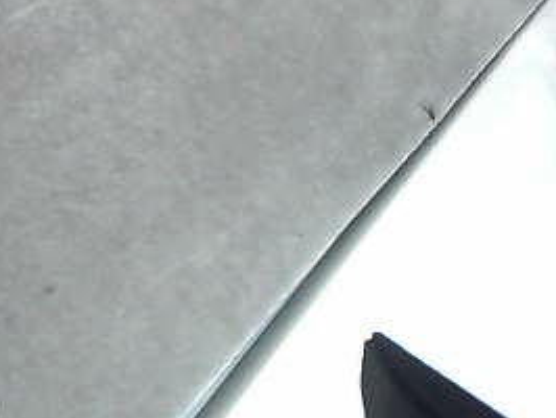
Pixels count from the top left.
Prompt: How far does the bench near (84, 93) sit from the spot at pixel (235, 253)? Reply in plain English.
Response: Somewhere around 3.3 in.

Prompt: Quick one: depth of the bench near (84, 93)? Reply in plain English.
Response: The bench near (84, 93) sits about 13.3 in away.

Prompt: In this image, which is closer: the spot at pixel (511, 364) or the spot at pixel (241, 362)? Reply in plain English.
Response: the spot at pixel (241, 362)

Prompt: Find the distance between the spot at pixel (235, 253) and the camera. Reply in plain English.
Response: It's roughly 14.2 in from the lens.

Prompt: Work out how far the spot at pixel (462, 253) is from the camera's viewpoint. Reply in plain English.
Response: About 16.9 in from the camera.

